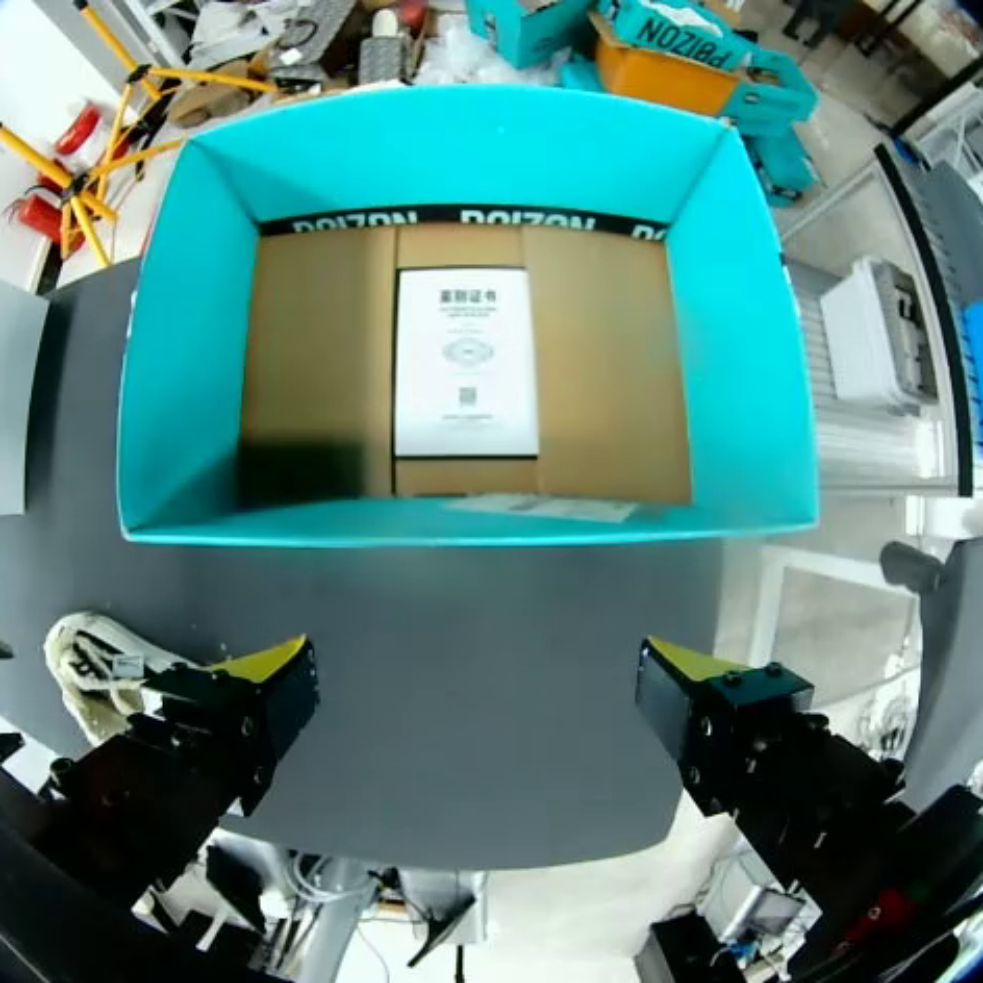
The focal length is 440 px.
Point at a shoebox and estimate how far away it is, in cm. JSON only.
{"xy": [607, 390], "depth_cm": 34.5}
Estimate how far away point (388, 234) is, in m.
0.34
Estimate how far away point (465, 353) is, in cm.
34.6
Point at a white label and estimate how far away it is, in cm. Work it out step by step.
Location: (467, 400)
Endpoints: (396, 362), (534, 362)
Apparent size = 534 - 396 = 138 px
True size ≈ 11.2 cm
Depth = focal length * true size / apparent size = 440 * 11.2 / 138 = 35.7 cm
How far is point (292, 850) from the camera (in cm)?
35.5
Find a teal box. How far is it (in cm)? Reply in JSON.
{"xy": [569, 150], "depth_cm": 24.6}
